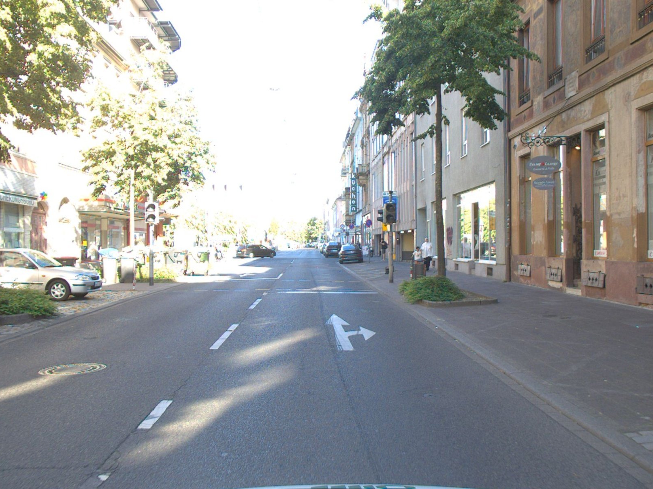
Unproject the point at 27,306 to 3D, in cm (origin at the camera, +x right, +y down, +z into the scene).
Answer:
(-608, 121, 1341)

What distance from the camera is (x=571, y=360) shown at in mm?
8253

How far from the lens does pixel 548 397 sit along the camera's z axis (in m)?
6.69

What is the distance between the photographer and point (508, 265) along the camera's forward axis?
71.0 feet

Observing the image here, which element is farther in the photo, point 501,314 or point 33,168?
point 33,168

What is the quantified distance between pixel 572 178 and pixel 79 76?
12.2m

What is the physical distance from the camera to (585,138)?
1568cm

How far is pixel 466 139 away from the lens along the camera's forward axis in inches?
1084

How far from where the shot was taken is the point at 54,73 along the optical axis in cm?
1406

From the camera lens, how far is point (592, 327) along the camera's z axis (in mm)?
10768

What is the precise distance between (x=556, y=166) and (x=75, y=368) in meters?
12.4

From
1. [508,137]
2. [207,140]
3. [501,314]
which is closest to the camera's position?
[501,314]

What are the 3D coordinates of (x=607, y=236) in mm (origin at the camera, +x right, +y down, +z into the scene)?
(6399, -160, 14976)

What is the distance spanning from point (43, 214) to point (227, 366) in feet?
87.1

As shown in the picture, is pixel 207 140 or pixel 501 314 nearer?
pixel 501 314

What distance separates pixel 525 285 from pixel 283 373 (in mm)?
13201

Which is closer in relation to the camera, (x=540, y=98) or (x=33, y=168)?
(x=540, y=98)

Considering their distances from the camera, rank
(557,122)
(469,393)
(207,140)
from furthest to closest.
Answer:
(207,140), (557,122), (469,393)

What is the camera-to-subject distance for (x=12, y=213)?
28154 mm

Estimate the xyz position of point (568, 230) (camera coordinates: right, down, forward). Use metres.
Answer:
(6.19, -0.33, 16.82)

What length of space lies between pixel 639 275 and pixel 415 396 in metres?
8.48

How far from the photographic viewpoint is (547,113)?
17900 mm

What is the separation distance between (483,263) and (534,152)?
6.21m
